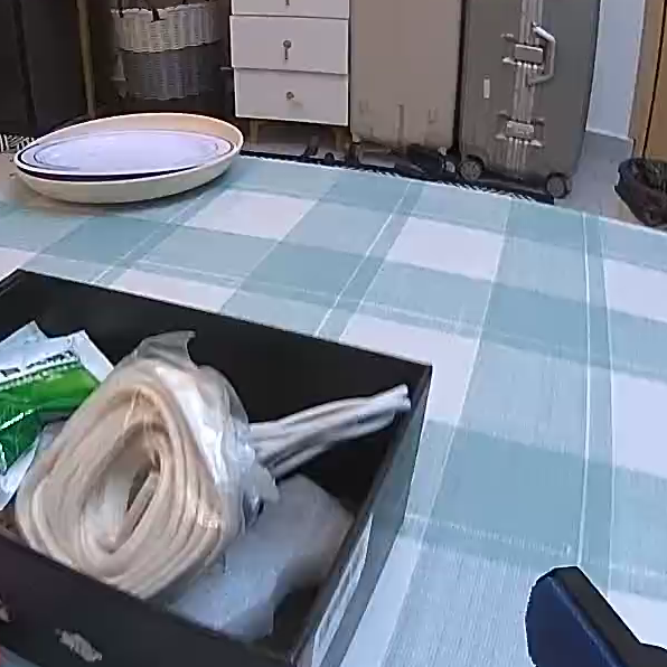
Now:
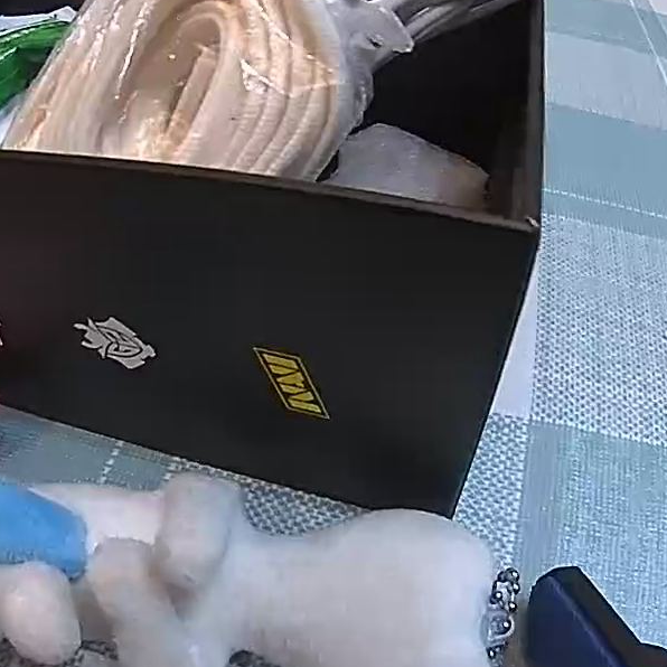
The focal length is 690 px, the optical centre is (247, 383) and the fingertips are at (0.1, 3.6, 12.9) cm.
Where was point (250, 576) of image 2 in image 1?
out of view
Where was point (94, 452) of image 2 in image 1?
out of view
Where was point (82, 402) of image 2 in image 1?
[57, 664]
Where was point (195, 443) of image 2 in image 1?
out of view
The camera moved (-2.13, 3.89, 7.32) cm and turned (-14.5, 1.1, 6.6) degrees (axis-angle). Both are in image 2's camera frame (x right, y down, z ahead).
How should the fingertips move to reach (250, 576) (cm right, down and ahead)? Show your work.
Same point in image 1: out of view, so can't triangulate
Depth by eye ≈ 10.6 cm
Right of the camera = (x − centre x) × depth / focal length = (250 − 247) × 10.6 / 690 = 0.0 cm
Down from the camera = (y − centre y) × depth / focal length = (576 − 383) × 10.6 / 690 = 3.0 cm
From the fingertips = (right, down, depth) − fingertips = (0.0, 3.0, 10.6) − (0.1, 3.6, 12.9) = (-0.1, -0.6, -2.3) cm
Is that point where the fingertips would close? maybe
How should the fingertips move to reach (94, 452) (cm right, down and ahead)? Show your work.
Same point in image 1: out of view, so can't triangulate
Depth by eye ≈ 14.8 cm
Right of the camera = (x − centre x) × depth / focal length = (94 − 247) × 14.8 / 690 = -3.3 cm
Down from the camera = (y − centre y) × depth / focal length = (452 − 383) × 14.8 / 690 = 1.5 cm
From the fingertips = (right, down, depth) − fingertips = (-3.3, 1.5, 14.8) − (0.1, 3.6, 12.9) = (-3.4, -2.1, 1.9) cm
Is that point where the fingertips would close? no
